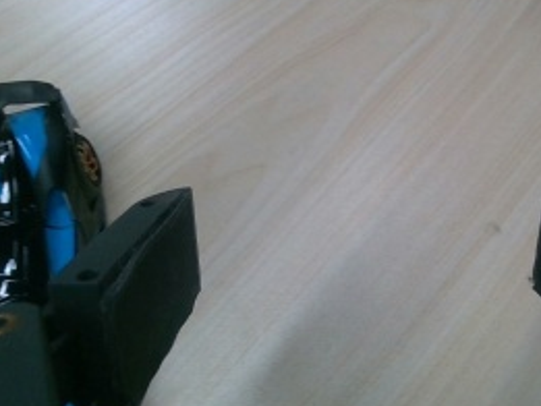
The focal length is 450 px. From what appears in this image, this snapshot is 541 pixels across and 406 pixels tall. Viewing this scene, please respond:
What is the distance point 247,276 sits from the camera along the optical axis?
0.556 ft

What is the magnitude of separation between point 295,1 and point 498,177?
0.140 m

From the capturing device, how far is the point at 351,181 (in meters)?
0.182

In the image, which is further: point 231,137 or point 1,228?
point 231,137

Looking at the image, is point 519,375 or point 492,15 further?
point 492,15

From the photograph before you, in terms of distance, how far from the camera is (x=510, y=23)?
0.692 feet

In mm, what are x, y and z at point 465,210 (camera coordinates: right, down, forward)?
(77, 3, 170)

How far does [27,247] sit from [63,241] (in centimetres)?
1.0

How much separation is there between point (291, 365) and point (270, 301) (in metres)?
0.023

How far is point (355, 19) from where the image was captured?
0.224 metres

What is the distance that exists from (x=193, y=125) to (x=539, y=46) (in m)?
0.170

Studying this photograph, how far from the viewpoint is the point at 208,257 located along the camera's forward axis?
0.175 m

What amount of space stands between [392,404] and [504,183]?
0.096 metres

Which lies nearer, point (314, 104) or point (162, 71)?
point (314, 104)

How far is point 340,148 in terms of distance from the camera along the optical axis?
0.623 feet

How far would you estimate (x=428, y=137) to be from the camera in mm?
187

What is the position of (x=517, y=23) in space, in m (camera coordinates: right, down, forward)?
(0.124, -0.091, 0.210)

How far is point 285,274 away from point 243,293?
0.016m

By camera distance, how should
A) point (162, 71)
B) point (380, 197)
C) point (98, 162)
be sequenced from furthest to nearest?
point (162, 71) → point (98, 162) → point (380, 197)

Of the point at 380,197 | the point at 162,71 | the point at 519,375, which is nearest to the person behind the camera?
the point at 519,375

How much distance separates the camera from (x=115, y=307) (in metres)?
0.069

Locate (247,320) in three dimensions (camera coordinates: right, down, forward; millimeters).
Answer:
(-8, 41, 163)

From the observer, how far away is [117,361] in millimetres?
70
